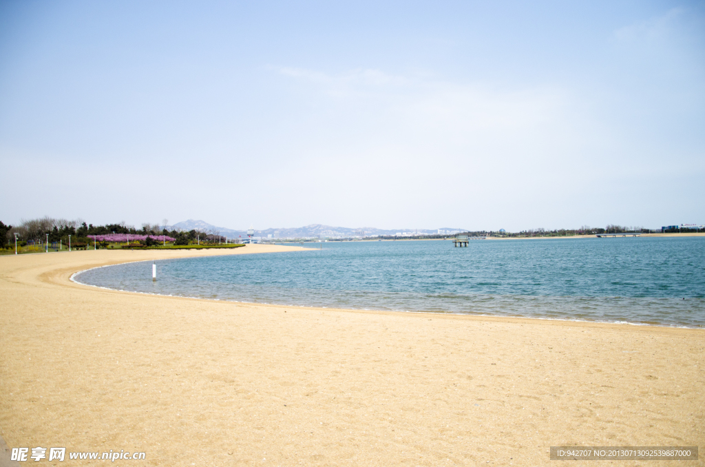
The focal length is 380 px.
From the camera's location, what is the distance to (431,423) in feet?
15.2

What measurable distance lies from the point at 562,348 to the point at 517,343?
93 cm

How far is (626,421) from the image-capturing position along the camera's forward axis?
4.73 metres

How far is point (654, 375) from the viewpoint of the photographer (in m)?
6.45

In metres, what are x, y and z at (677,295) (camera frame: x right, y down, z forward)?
(15.59, 2.99, 18.03)

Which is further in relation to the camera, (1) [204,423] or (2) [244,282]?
(2) [244,282]

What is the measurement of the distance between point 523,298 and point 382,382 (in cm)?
1444

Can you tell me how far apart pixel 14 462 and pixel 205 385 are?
2.39 meters

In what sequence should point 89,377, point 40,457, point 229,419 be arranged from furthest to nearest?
1. point 89,377
2. point 229,419
3. point 40,457

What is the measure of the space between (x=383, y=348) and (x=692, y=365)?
5.81m

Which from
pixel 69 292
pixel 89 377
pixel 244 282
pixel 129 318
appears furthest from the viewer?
pixel 244 282

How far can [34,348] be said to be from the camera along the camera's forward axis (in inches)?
300

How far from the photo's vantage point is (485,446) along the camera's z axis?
13.5ft

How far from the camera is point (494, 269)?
35.5 metres

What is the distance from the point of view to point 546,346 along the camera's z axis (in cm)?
847

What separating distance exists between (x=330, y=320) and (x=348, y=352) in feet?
12.6

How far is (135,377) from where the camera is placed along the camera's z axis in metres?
6.04

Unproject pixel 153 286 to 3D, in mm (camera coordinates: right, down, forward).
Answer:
(-12437, 3298, 23516)

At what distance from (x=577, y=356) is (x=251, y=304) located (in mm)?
11914

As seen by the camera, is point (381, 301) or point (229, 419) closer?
point (229, 419)

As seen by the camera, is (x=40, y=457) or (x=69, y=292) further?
(x=69, y=292)

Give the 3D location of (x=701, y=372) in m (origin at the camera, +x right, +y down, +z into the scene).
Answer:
(6.13, 2.45, 6.59)

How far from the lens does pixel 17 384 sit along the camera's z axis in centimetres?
564
